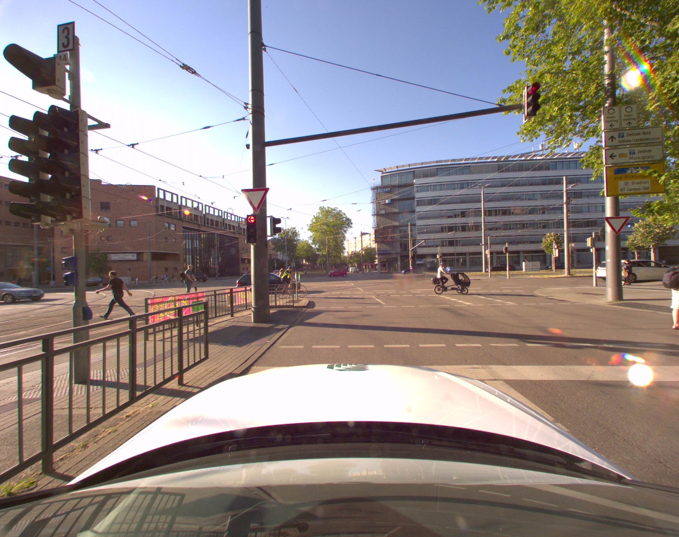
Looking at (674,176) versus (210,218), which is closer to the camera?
(674,176)

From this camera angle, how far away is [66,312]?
449 inches

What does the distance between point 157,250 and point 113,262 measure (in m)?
8.22

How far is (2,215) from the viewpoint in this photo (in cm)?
4889

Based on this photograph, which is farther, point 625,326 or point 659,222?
point 659,222

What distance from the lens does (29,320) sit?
31.8 feet

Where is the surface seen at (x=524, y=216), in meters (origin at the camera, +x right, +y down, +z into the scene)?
(40.51, -11.28, 57.28)

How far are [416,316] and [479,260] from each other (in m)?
59.3

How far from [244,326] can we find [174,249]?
2488 inches

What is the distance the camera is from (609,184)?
10.1m

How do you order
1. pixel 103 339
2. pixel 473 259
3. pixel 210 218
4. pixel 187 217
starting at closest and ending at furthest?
pixel 103 339, pixel 473 259, pixel 187 217, pixel 210 218

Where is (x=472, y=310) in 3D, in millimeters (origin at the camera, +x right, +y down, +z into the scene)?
(4450, 1494, 8798)

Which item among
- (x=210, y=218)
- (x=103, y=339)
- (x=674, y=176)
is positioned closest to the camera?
(x=103, y=339)

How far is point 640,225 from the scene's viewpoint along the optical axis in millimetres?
26707

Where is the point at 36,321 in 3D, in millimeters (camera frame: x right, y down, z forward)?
(-11523, 1993, 9505)

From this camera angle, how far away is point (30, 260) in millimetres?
44963

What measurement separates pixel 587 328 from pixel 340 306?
289 inches

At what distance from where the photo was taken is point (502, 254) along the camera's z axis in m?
58.5

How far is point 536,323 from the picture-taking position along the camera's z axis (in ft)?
22.0

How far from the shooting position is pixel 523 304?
9.95m

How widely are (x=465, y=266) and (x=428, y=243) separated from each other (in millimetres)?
9965

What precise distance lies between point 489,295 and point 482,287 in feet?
15.4

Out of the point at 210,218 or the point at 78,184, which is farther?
the point at 210,218
